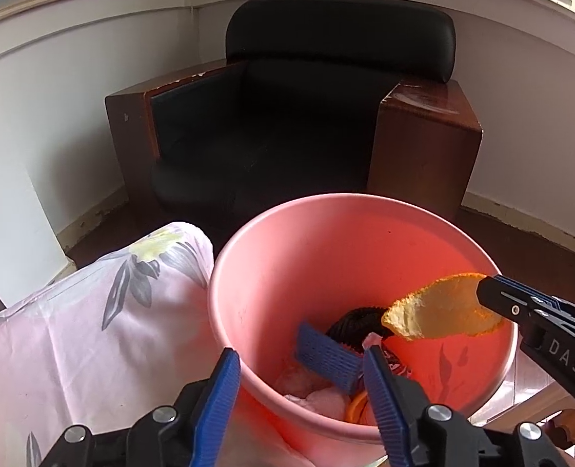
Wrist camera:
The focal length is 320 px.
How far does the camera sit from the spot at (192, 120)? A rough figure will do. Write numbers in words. Thirty-three inches
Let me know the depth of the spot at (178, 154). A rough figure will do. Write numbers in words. Thirty-one inches
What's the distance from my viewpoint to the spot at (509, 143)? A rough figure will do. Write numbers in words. Thirty-eight inches
